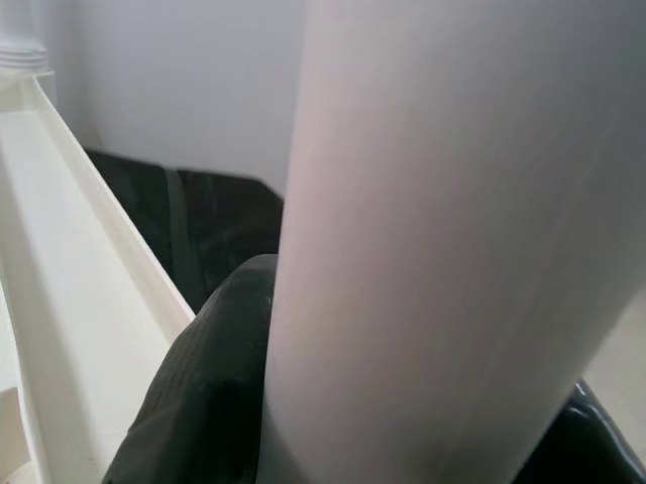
From this vantage point, how far off is the point at <508, 331>?
=> 6 centimetres.
Let me know the depth of the point at <552, 146>.
=> 5 centimetres.
Could you estimate how far the point at <590, 51> is from the camera?
=> 4 centimetres.
Please determine how far apart the point at <590, 51> and the point at <453, 304> are.
=> 3 centimetres.
How far is the point at <508, 331> located from the point at <462, 74>?
=> 3 centimetres.
depth of the point at <453, 304>
=> 5 centimetres.
